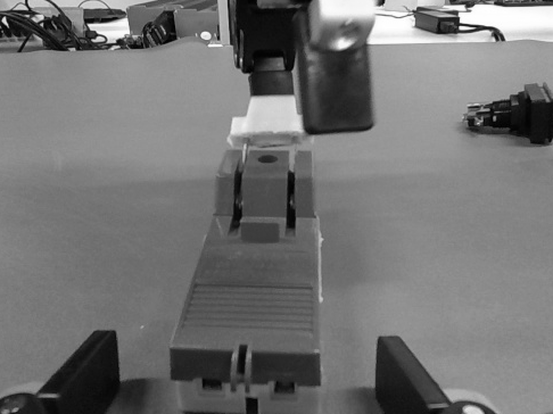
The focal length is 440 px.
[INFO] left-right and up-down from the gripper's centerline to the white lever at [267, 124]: 0.005 m to the right; 0.089 m up.
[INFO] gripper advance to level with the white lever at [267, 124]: 0.052 m.
